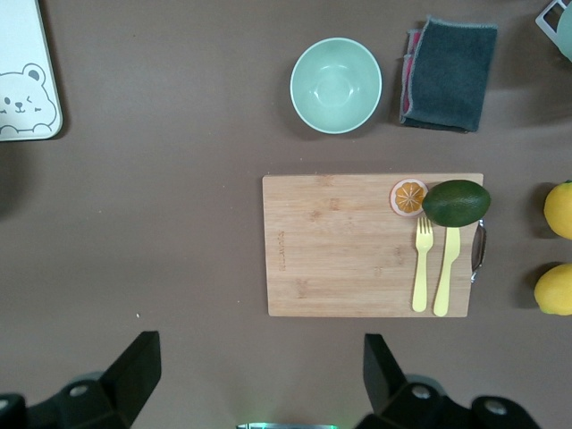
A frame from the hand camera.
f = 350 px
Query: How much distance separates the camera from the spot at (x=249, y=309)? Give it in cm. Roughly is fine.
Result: 60cm
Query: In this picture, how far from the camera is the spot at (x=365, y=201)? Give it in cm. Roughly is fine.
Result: 53cm
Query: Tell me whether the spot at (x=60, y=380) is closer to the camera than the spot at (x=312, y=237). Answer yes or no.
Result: No
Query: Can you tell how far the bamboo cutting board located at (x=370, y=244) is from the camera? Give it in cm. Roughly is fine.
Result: 55cm
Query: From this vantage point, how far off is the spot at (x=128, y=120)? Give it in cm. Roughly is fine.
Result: 54cm
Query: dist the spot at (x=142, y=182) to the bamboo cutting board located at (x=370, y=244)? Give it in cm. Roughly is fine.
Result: 38cm
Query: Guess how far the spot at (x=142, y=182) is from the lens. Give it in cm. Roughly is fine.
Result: 56cm
